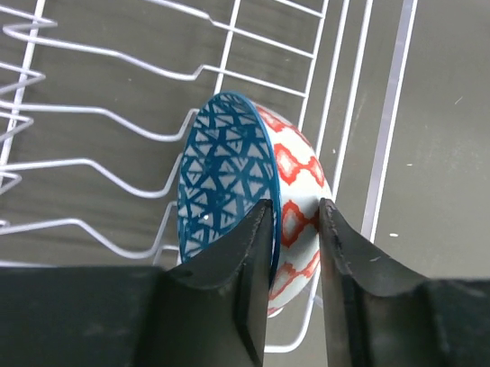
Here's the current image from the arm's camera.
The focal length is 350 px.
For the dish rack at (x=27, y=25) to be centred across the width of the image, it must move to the right.
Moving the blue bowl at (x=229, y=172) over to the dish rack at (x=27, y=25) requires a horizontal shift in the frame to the left.
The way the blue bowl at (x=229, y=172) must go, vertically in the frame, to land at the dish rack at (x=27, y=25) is up.
